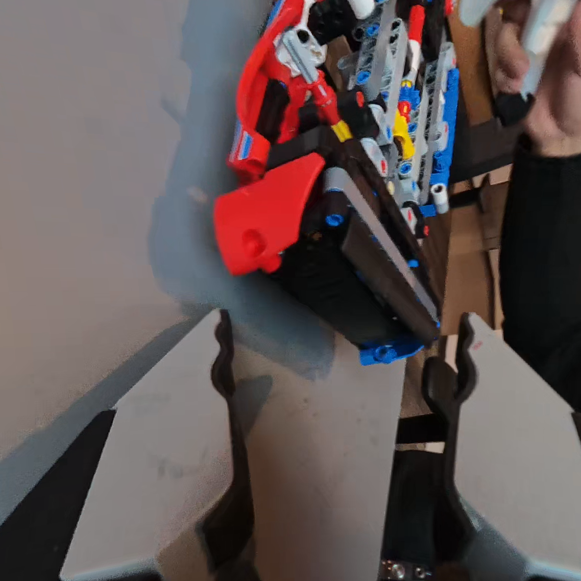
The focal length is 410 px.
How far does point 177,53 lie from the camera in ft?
0.556

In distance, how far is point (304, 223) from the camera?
0.414 ft

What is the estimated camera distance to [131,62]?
150 mm

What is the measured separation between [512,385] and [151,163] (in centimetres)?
12.8

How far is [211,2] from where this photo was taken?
195 millimetres

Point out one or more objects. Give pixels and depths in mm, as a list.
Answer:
- red curved panel (262, 226): 127 mm
- grey worktop (15, 125): 115 mm

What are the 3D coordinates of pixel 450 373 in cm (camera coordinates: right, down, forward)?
(22.6, 11.9, 53.5)

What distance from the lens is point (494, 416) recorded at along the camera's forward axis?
0.260 feet

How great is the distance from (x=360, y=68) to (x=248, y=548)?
0.187m

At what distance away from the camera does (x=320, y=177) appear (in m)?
0.130

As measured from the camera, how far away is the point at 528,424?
7.6cm

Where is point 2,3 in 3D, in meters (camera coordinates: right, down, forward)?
(-0.066, -0.065, 0.120)

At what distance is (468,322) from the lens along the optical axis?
114 millimetres
